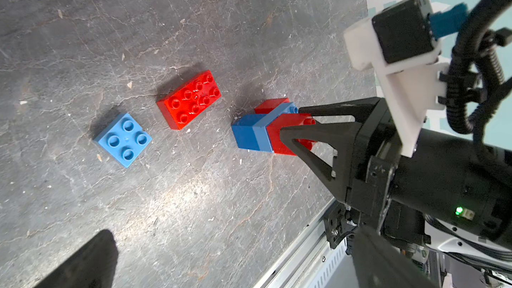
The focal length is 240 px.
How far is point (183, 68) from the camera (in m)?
0.258
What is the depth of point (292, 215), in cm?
38.3
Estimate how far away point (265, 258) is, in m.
0.337
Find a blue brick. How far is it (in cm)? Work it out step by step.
Position in the image: (122, 139)
Opposite edges: (109, 125), (138, 155)
Size in pixels = √((138 − 109)² + (155 − 125)²) = 42 px
Actual size ≈ 3.3 cm
Distance = focal length × actual size / size in pixels = 240 × 3.3 / 42 = 18.9 cm
